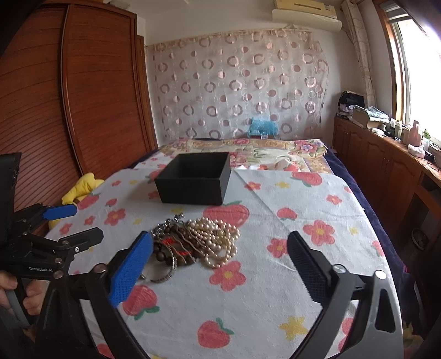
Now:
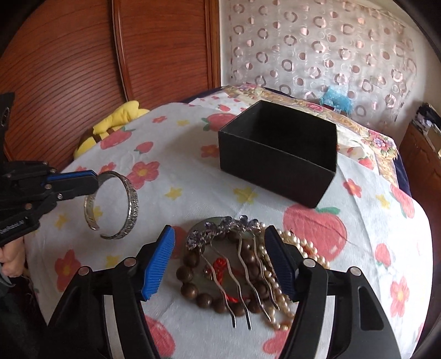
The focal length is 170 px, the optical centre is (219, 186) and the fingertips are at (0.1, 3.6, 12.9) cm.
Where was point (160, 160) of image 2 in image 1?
[124, 207]
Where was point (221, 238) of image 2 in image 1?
[168, 231]
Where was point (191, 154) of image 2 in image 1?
[143, 199]
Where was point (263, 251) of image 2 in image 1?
[192, 229]
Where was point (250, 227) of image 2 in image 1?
[181, 220]
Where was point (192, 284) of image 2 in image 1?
[159, 253]
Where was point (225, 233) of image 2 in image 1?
[169, 228]
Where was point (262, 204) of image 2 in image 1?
[189, 212]
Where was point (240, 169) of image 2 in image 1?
[172, 198]
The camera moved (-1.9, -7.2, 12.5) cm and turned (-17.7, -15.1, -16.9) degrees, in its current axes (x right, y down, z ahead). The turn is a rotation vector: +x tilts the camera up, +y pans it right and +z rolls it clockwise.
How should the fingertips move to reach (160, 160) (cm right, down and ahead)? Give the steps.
Same point in image 1: (124, 207)
Lens distortion: noticeable, but triangulation still works here
Without the rotation = (124, 207) rotated by (17.7, 15.1, 16.9) degrees = (180, 135)
Disparity in y = 135 − 160 = -25 px
Pixels from centre = 135 − 186 = -51 px
Depth = (focal length × move down − pixels from centre × move ahead) ÷ disparity = (170 × (-7.2) − (-51) × 12.5) ÷ (-25) = (-1224 − (-637.5)) ÷ (-25) = -586.5 ÷ (-25) = 23.5 cm
Right of the camera ≈ -8.7 cm
Down from the camera ≈ -3.7 cm
Offset = (right, down, depth) − fingertips = (-8.7, -3.7, 23.5) − (0.1, 3.6, 12.9) = (-8.8, -7.3, 10.6) cm
Is that point where the fingertips would close? no
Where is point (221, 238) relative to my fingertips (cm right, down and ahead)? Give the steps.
Same point in image 1: (168, 231)
Lens distortion: small
Without the rotation = (168, 231) rotated by (17.7, 15.1, 16.9) degrees = (212, 168)
Disparity in y = 168 − 238 = -70 px
Pixels from centre = 168 − 186 = -18 px
Depth = (focal length × move down − pixels from centre × move ahead) ÷ disparity = (170 × (-7.2) − (-18) × 12.5) ÷ (-70) = (-1224 − (-225)) ÷ (-70) = -999 ÷ (-70) = 14.3 cm
Right of the camera ≈ 0.1 cm
Down from the camera ≈ 4.5 cm
Offset = (right, down, depth) − fingertips = (0.1, 4.5, 14.3) − (0.1, 3.6, 12.9) = (0.0, 0.9, 1.4) cm
Is that point where the fingertips would close? maybe
